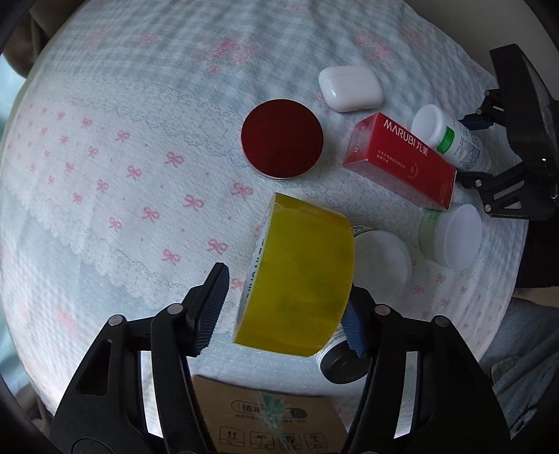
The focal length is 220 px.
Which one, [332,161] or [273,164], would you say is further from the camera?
[332,161]

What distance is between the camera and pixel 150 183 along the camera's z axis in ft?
0.494

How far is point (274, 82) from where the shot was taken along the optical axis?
158mm

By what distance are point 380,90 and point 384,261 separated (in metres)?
0.146

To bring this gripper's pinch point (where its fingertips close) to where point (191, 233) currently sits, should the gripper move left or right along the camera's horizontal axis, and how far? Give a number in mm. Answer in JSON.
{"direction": "left", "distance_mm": 68}

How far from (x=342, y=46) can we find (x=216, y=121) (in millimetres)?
146

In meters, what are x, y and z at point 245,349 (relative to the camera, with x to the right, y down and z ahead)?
(-0.033, 0.128, 0.173)

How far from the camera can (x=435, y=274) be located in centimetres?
19.5

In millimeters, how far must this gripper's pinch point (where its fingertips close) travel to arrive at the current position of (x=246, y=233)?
48

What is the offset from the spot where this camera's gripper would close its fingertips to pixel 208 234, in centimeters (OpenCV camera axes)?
(-5.5, -1.8, 3.0)

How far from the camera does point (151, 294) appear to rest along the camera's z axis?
155mm

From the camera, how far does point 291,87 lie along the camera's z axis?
160 millimetres

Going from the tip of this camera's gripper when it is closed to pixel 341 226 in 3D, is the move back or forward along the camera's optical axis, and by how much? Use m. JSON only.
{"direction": "back", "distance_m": 0.026}

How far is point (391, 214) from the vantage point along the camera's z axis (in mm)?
182

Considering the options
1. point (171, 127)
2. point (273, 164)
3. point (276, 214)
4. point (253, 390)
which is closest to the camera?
point (276, 214)

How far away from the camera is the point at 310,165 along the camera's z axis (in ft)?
0.437

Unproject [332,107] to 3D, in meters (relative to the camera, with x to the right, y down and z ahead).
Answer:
(0.044, -0.089, 0.162)

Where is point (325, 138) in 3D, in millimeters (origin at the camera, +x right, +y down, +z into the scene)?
(38, -62, 169)

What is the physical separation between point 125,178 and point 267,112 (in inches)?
5.09

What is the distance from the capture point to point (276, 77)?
6.21 inches

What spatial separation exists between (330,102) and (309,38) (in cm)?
7.7

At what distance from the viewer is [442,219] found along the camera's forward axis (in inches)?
6.43

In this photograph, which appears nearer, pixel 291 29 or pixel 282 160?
pixel 282 160

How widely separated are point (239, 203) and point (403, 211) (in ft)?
0.498

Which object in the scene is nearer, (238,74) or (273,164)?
(273,164)

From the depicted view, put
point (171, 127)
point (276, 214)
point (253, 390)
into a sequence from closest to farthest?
1. point (276, 214)
2. point (171, 127)
3. point (253, 390)

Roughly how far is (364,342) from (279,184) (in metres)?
0.129
